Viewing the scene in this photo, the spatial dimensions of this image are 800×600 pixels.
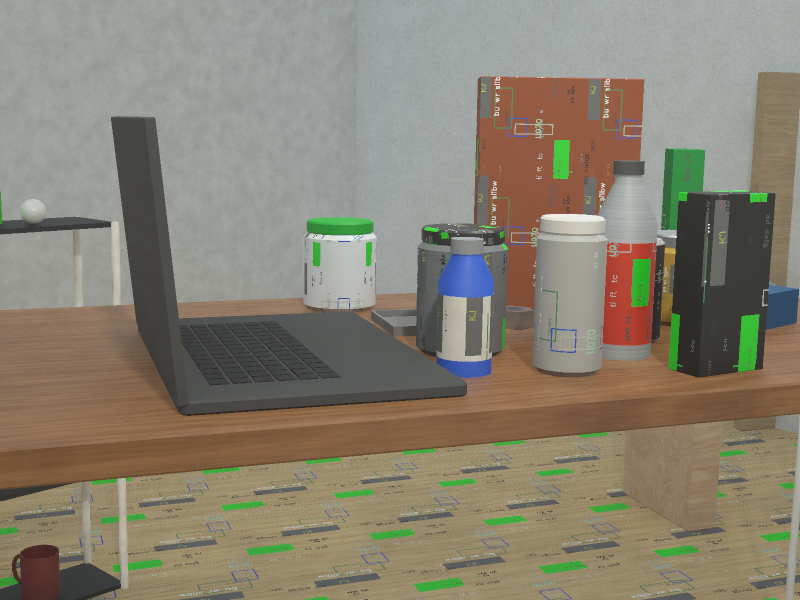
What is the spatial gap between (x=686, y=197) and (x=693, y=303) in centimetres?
9.8

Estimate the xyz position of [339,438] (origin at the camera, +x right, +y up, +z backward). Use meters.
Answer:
(-0.047, -0.107, -0.834)

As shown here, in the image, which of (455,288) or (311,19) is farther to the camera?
(311,19)

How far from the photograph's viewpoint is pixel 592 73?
4.590 metres

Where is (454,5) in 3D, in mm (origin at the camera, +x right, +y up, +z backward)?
(257, 1387, -5080)

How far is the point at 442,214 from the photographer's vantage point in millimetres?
5273

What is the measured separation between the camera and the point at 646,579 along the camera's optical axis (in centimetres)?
277.2

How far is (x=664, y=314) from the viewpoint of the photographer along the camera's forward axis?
48.93 inches

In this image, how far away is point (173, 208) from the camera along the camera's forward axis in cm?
488.7

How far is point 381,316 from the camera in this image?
1218 mm

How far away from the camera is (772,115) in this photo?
3.945m

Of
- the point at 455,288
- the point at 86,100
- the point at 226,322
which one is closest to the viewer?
the point at 455,288

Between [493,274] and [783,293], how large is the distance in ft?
1.344

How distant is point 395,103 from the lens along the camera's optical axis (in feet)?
17.766

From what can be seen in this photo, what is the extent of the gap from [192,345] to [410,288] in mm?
4452

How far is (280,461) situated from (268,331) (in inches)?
12.24

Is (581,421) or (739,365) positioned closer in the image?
(581,421)

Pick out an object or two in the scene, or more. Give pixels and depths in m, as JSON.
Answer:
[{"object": "bottle", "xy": [465, 311], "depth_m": 0.969}, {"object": "box", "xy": [721, 282], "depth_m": 0.990}]
